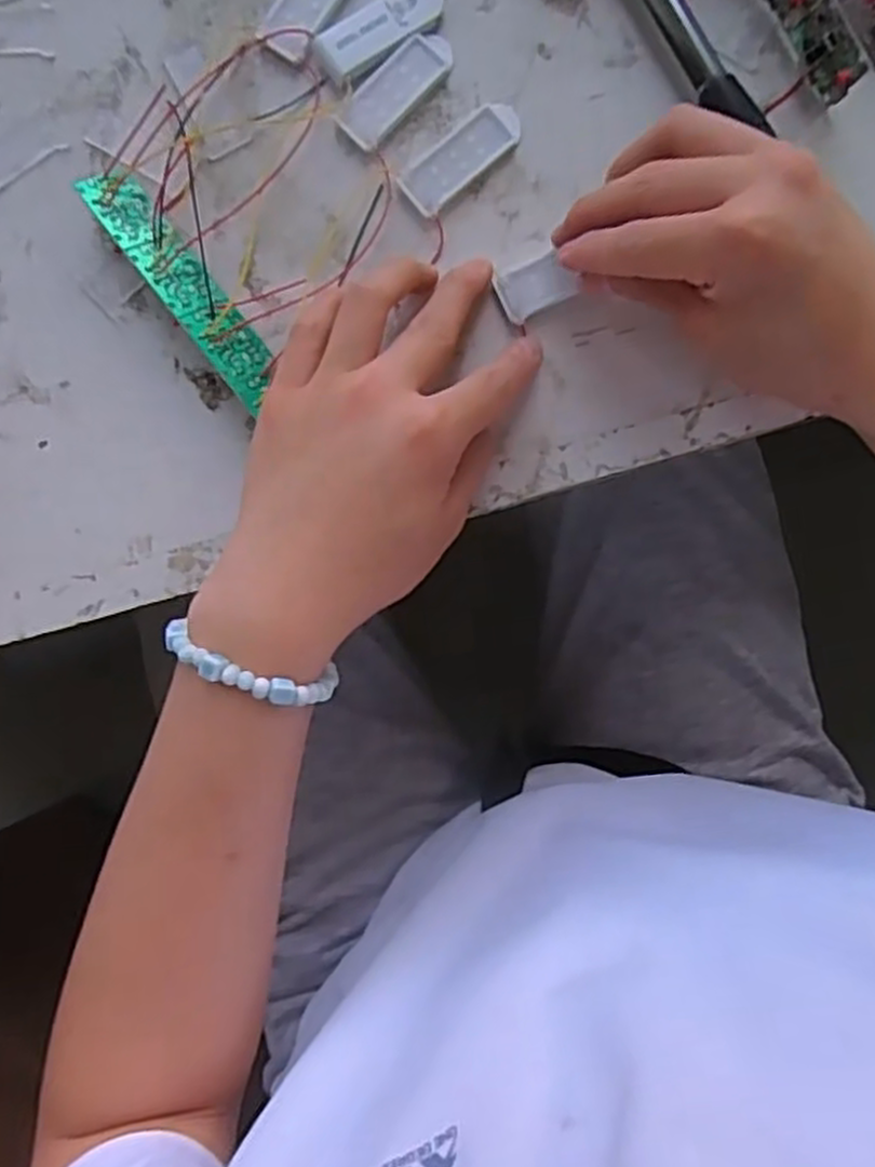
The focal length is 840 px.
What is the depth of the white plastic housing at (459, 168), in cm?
35.5
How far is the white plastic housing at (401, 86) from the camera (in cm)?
35.4
